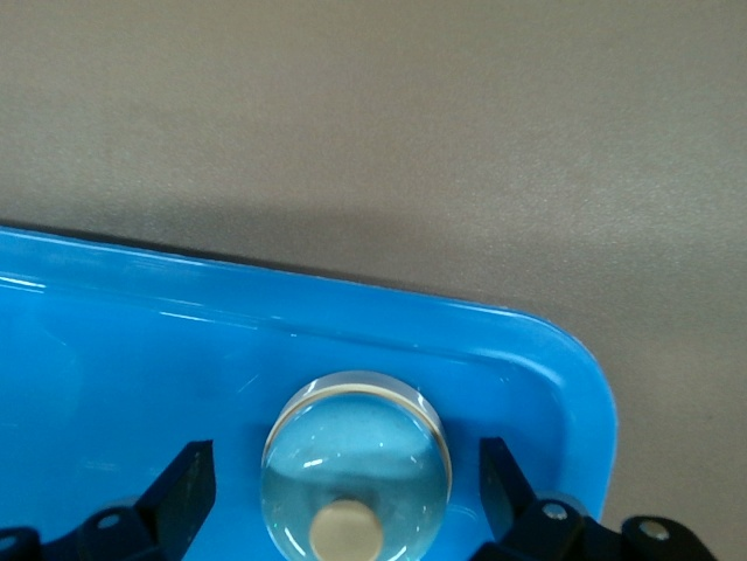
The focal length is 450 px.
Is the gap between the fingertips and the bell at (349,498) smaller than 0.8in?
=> Nope.
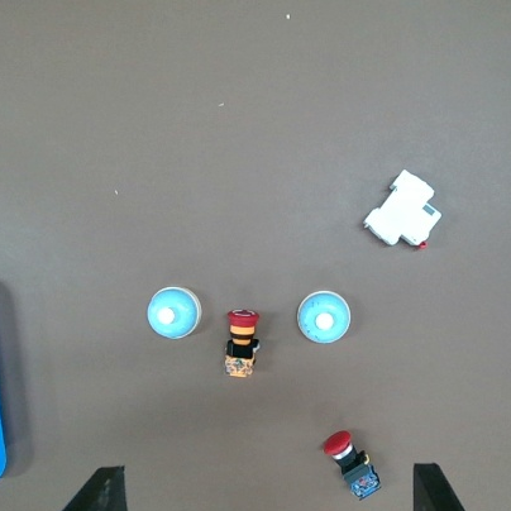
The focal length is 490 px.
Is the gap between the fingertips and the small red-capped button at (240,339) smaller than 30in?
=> Yep.
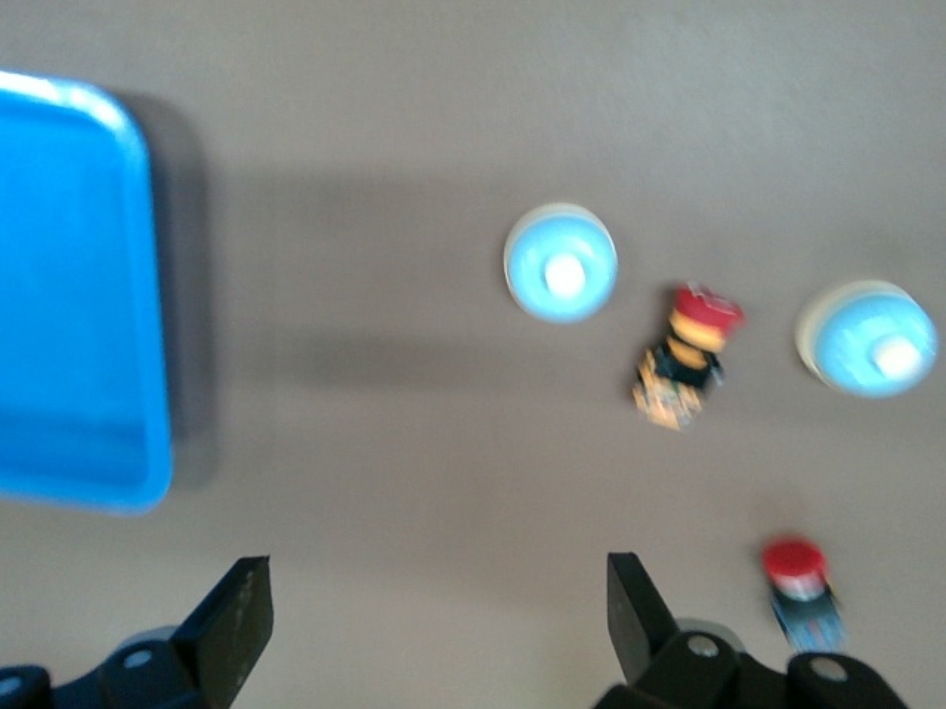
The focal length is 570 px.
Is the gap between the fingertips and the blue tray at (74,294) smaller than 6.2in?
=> Nope.
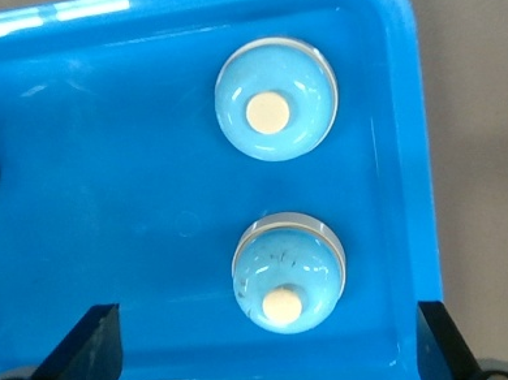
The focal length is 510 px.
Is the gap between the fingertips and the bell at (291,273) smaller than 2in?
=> Nope.
